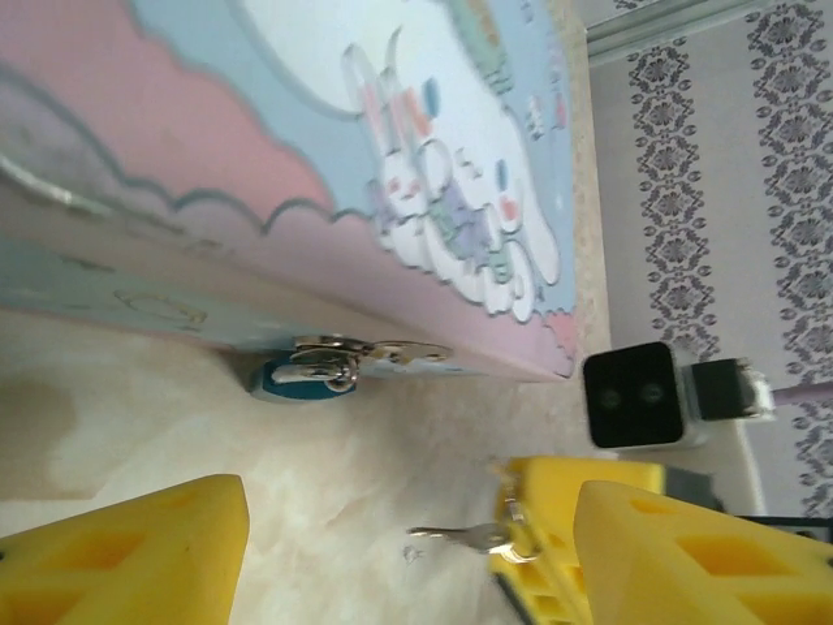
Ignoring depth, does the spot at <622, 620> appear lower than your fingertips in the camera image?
yes
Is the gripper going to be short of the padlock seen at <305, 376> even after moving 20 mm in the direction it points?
yes
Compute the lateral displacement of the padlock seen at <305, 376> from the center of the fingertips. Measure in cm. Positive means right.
-2.5
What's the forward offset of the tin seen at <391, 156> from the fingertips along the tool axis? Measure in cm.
1.8
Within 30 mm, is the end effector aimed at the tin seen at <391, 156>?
no
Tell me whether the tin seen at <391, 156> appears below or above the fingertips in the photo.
above
